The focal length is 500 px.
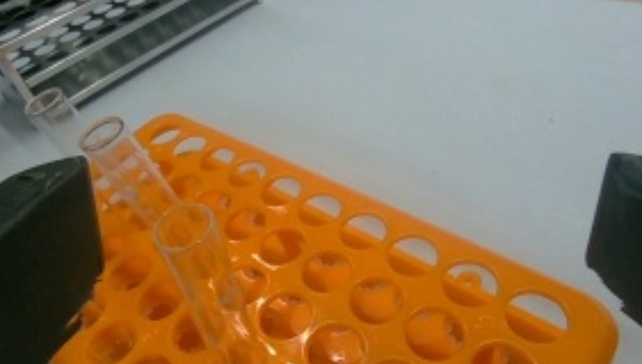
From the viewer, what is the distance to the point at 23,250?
0.067 meters

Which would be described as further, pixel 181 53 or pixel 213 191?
pixel 181 53

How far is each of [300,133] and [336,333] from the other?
0.181 metres

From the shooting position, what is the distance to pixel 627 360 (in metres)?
0.188

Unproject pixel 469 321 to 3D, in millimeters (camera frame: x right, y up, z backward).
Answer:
(47, -44, -159)

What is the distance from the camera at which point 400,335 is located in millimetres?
160

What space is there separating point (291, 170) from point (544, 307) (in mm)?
116

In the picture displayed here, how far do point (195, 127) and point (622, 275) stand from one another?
0.734ft

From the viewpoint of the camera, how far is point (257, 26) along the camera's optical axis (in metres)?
0.462

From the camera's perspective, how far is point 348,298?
0.565ft

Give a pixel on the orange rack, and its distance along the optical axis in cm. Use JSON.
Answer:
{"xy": [464, 360], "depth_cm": 15.1}

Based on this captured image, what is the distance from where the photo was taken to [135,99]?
1.314ft

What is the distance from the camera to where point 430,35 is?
393mm

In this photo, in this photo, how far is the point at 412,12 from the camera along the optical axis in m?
0.426

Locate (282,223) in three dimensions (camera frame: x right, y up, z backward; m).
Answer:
(-0.016, -0.017, -0.202)

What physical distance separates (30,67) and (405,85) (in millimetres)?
281

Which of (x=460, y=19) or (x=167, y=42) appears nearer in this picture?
(x=460, y=19)

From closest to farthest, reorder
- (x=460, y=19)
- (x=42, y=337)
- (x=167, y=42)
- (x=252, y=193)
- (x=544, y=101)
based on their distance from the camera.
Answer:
(x=42, y=337) → (x=252, y=193) → (x=544, y=101) → (x=460, y=19) → (x=167, y=42)
